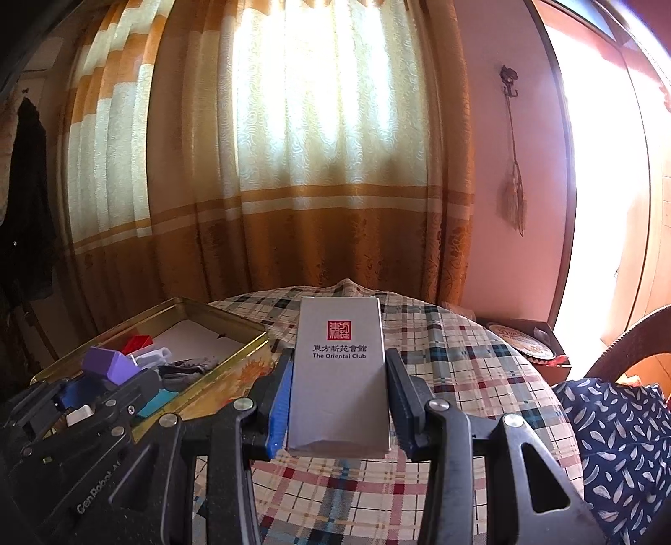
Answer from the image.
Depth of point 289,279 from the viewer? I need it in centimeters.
It's roughly 74.6cm from the lens.
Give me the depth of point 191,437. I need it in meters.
0.063m, roughly.
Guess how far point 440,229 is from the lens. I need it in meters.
It's roughly 0.588m from the lens.
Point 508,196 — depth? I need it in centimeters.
Looks like 64.4cm.
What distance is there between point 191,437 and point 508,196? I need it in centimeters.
Best guess: 88.8cm.
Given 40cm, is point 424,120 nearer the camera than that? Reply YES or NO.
NO.
